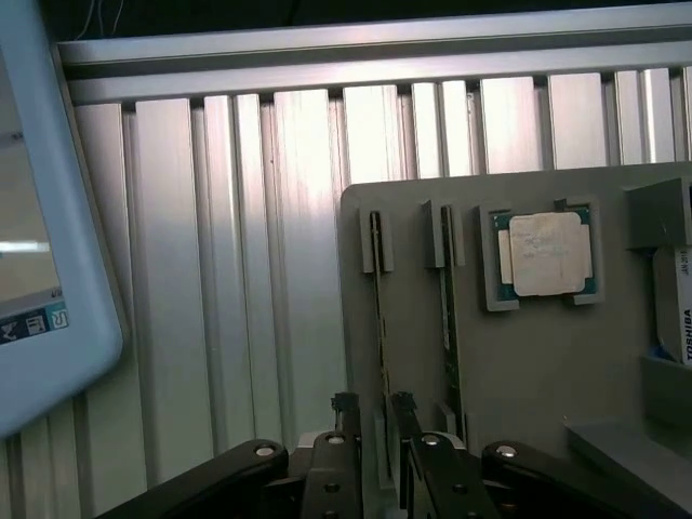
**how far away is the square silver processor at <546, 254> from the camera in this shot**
Close to 224mm.

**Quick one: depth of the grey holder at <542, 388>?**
That's 236mm.

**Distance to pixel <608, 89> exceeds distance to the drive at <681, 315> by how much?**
by 38mm

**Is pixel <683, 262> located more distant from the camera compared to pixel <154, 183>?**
no

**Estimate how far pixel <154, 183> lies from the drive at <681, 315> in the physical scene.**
My estimate is 291mm.

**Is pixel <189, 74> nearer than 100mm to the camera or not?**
no

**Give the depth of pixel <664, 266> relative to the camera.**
I'd estimate 222mm.

